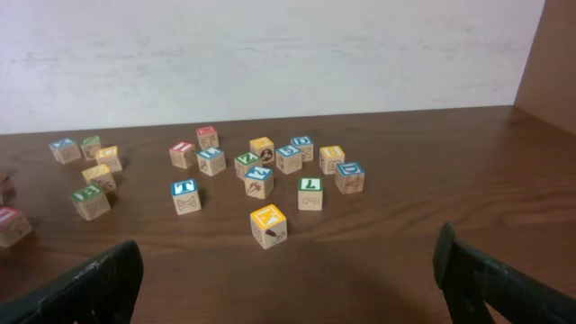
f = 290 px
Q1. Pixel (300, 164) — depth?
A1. Around 44.1 cm

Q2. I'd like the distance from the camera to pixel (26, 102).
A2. Around 56.3 cm

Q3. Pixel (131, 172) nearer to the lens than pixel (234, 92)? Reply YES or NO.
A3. YES

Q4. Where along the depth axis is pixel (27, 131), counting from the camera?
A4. Around 59.2 cm

